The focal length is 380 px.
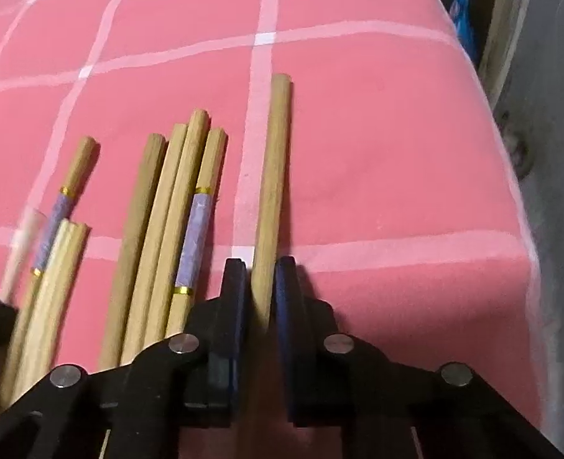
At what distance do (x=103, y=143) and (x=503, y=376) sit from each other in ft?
0.613

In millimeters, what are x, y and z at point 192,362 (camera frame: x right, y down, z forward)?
(-19, 30, 79)

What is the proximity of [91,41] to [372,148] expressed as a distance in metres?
0.182

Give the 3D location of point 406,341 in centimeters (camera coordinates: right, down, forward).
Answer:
(3.9, 3.6, 11.2)

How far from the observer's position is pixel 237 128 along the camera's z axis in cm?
15.1

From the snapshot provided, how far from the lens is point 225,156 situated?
5.82 inches

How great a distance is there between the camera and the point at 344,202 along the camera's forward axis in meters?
0.133

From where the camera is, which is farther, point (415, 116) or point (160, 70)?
point (160, 70)

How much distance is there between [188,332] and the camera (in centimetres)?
9.1

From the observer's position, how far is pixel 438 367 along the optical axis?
0.107 m

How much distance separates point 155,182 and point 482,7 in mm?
980

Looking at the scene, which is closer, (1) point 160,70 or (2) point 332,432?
(2) point 332,432

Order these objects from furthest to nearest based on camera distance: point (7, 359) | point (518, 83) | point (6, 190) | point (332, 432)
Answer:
1. point (518, 83)
2. point (6, 190)
3. point (7, 359)
4. point (332, 432)

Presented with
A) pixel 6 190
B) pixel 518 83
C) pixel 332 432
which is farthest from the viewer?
pixel 518 83

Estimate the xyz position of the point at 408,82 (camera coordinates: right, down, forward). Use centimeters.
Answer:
(5.5, -6.0, 14.7)

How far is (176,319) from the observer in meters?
0.119

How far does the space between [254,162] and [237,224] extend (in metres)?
0.025

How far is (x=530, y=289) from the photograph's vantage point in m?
0.112

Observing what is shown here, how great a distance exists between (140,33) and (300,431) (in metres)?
0.210

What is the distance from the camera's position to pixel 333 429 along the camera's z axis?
0.343 feet

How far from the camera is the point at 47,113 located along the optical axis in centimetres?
17.8

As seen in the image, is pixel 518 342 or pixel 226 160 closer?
pixel 518 342

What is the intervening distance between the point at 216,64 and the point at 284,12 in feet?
0.154
